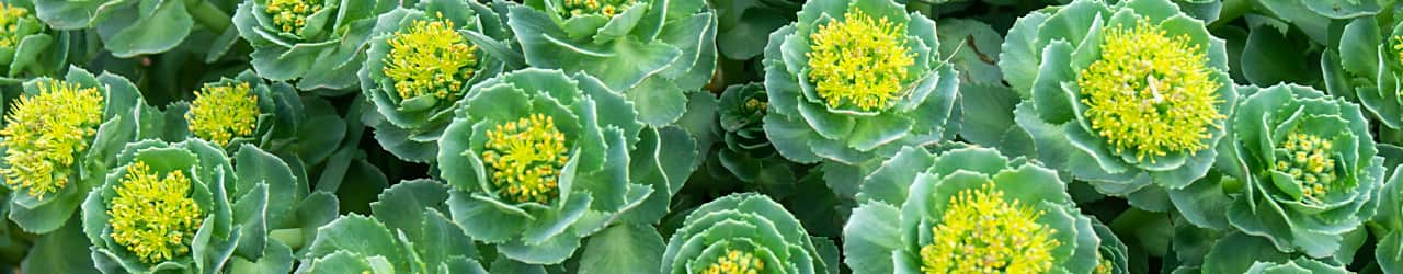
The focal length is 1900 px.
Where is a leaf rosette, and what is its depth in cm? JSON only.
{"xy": [552, 162], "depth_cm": 56.6}
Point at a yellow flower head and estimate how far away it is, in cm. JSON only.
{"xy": [1151, 91], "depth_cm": 56.1}
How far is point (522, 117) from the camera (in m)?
0.566
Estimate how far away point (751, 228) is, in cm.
56.6
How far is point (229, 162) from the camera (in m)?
0.628
